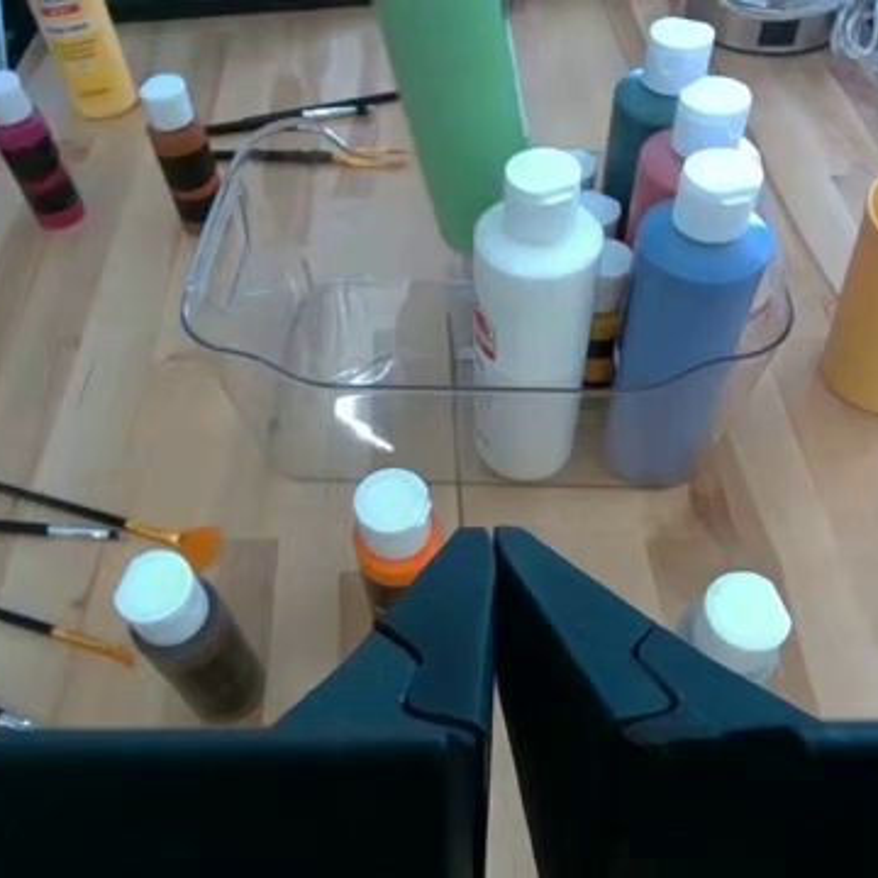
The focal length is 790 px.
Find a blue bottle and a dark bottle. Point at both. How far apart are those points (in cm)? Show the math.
Blue bottle: pixel (703, 245), depth ≈ 28.0 cm
Dark bottle: pixel (186, 635), depth ≈ 26.7 cm
Difference in the image plane ≈ 22.6 cm
Depth difference = 28.0 - 26.7 = 1.3 cm
Straight-line distance = √(difference in the image plane² + depth difference²) = √(22.6² + 1.3²) = 22.6 cm
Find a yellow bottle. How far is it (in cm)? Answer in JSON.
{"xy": [96, 98], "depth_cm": 61.0}
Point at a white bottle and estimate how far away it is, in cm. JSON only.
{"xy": [540, 232], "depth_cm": 28.0}
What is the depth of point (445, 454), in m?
0.394
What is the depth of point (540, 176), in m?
0.274
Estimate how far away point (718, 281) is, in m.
0.279
